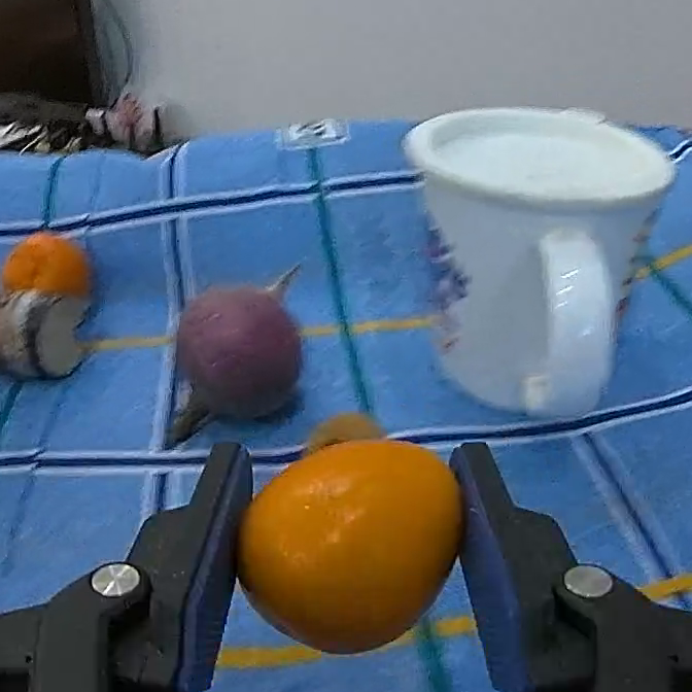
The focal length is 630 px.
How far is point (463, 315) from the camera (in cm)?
23.0
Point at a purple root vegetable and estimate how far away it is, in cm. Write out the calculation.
Position in the image: (237, 337)
Endpoints: (238, 286), (238, 417)
Size in the image = 417 − 286 = 131 px
Real size ≈ 4.8 cm
Depth = focal length × real size ÷ size in the image = 630 × 4.8 ÷ 131 = 23.1 cm
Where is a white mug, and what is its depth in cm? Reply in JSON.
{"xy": [541, 203], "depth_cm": 18.7}
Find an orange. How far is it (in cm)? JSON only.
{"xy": [346, 551], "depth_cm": 9.0}
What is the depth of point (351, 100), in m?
1.341
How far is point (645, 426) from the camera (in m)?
0.223
